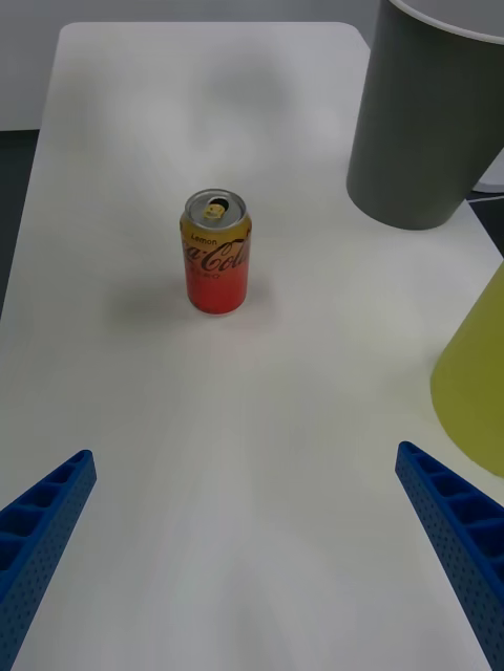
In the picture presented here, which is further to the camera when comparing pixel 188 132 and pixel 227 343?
pixel 188 132

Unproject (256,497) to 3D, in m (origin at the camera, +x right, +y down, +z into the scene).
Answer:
(0.008, 0.136, 0.352)

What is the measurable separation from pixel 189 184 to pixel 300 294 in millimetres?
236

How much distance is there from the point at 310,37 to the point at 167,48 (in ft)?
0.998

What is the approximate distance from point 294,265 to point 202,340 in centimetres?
15.5

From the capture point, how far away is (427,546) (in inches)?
13.34

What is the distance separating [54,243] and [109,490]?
304 mm

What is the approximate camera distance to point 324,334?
1.479 feet

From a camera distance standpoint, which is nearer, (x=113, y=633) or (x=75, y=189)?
(x=113, y=633)

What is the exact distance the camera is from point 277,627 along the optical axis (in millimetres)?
303

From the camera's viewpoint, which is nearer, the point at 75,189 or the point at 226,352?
the point at 226,352

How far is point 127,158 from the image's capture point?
59.3 cm

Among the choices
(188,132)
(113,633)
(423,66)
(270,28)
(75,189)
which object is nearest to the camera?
(113,633)

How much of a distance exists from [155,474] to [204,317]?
0.567 ft

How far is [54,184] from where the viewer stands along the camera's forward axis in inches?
21.59

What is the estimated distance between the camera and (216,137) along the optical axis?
0.641m

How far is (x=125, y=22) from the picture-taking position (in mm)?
837

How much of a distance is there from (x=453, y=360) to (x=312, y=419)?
0.141 m

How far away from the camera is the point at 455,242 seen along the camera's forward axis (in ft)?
1.781

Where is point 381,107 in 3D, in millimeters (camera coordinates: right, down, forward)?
(150, -260, 458)

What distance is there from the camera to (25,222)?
504mm

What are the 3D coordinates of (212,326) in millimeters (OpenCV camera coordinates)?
(-38, -13, 445)

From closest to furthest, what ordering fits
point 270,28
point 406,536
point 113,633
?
point 113,633
point 406,536
point 270,28
